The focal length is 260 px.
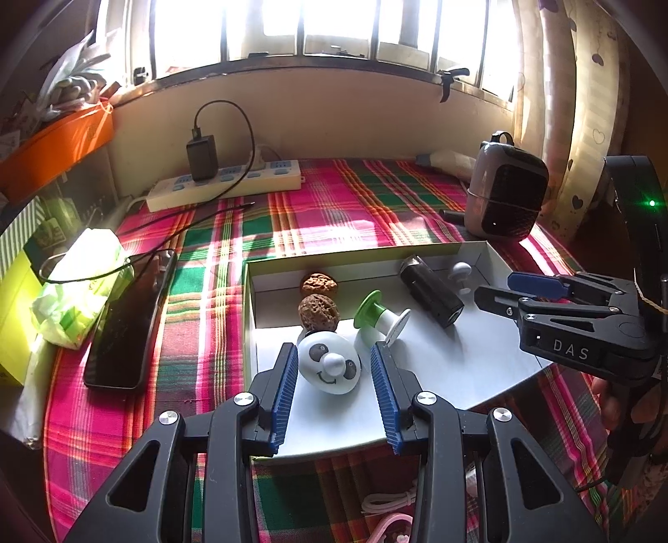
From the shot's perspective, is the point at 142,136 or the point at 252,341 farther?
the point at 142,136

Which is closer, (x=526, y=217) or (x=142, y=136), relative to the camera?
(x=526, y=217)

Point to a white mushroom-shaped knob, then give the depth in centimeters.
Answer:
[459, 273], 22.4 centimeters

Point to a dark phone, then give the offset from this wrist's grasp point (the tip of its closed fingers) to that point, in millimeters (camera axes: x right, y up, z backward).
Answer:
[129,326], offset (-186, -4, -47)

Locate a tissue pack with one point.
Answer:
(79, 288)

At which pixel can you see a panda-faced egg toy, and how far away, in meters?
(330,367), 0.150 meters

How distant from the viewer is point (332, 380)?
15.0 cm

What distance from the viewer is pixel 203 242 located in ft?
0.891

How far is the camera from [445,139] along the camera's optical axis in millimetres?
485

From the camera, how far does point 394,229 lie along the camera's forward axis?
303 millimetres

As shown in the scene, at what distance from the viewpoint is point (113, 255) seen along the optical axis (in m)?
0.205

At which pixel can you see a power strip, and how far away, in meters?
[225,183], 0.338 meters

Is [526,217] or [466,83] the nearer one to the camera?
[526,217]

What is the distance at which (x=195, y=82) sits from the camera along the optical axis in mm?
300

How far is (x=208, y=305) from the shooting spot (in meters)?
0.208

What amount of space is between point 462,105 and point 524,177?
0.346 meters

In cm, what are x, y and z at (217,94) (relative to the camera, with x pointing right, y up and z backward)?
(-20.6, 33.7, -33.2)

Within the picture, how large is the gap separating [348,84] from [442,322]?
0.448 m

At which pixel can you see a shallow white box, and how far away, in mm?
[438, 359], 182 mm

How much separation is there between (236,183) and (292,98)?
20.8 centimetres

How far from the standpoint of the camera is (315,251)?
0.264m

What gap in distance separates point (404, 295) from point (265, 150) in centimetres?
38.1

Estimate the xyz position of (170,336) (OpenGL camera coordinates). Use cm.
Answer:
(-13.8, -4.4, -18.4)
